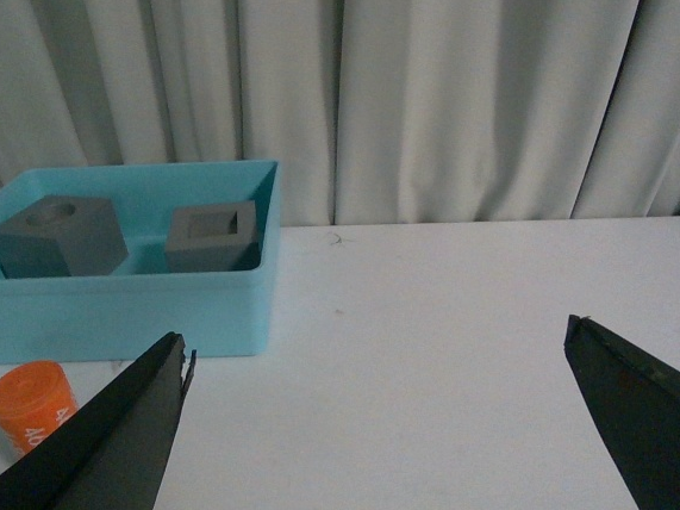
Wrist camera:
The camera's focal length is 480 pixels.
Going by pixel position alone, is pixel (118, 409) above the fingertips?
no
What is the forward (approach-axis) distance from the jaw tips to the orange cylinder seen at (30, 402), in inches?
5.1in
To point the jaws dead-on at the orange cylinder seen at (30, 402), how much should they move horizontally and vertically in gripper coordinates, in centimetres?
left by 19.3cm / down by 17.6cm
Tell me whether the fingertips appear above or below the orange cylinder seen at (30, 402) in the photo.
above
